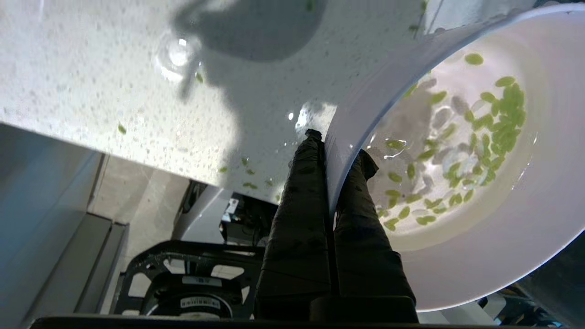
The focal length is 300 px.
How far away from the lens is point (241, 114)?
0.895 feet

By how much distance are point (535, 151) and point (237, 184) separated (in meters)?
0.24

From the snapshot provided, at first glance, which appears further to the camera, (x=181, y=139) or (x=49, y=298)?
(x=49, y=298)

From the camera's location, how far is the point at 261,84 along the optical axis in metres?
0.27

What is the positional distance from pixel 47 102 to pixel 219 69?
13.1cm

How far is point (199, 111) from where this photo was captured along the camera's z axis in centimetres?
26.1

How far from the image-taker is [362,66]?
0.28 meters

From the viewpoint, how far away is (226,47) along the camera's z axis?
0.792 feet

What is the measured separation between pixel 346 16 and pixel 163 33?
0.15 metres

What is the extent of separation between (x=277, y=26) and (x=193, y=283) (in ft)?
0.82

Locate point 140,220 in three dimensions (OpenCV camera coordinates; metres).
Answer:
(-0.662, 0.222, 1.289)

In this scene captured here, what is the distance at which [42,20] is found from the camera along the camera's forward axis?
7.84 inches

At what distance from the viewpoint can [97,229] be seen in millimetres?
1141

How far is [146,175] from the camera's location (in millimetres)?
1197

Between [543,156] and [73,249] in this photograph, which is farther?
[73,249]

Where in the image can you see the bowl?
(480,220)

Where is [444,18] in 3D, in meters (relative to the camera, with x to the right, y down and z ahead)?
(0.147, -0.147, 0.284)

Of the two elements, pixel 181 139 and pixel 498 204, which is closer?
pixel 498 204
